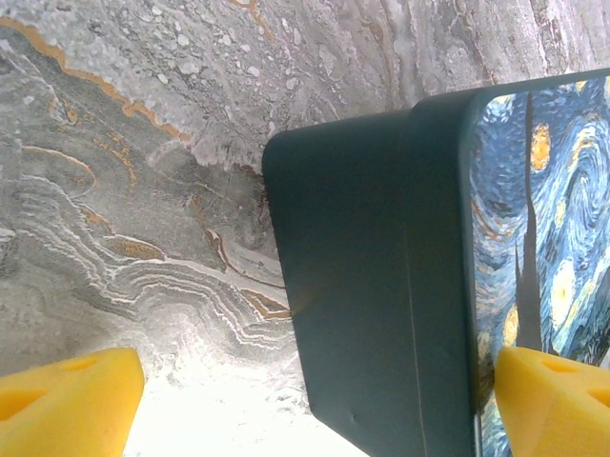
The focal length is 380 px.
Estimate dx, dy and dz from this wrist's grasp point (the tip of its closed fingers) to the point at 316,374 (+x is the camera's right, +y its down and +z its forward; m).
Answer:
(0.001, 0.020, 0.048)

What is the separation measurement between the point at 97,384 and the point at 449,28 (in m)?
0.22

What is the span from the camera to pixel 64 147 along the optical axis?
0.09m

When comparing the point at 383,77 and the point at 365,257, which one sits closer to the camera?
the point at 365,257

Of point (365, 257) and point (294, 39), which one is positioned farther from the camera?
point (294, 39)

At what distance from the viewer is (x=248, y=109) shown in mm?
125

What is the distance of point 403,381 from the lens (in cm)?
10.0

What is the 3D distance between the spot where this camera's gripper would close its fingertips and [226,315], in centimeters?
4.6

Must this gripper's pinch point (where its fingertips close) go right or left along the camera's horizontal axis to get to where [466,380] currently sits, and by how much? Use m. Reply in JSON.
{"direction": "right", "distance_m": 0.034}

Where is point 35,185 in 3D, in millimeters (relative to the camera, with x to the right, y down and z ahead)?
(-67, -11, 90)

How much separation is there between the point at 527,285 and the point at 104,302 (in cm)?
11.4

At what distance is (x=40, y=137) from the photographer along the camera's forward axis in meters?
0.09

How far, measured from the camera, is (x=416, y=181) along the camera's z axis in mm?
78

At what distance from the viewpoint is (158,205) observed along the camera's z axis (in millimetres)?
109

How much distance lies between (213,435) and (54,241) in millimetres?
83

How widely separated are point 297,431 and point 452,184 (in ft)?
0.42

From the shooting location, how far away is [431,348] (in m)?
0.09

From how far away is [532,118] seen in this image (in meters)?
0.09

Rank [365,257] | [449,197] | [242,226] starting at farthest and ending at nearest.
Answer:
[242,226] → [365,257] → [449,197]

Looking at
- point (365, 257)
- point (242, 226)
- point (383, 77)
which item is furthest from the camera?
point (383, 77)

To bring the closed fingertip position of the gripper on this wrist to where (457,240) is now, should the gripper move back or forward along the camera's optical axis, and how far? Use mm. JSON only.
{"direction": "back", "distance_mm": 18}

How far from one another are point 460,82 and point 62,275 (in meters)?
0.21

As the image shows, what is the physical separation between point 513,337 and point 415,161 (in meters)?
0.06

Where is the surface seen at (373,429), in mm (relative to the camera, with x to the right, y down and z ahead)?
(21, 65, 120)

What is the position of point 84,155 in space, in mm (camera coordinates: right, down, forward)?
(-58, -19, 96)

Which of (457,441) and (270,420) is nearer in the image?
(457,441)

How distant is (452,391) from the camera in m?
0.09
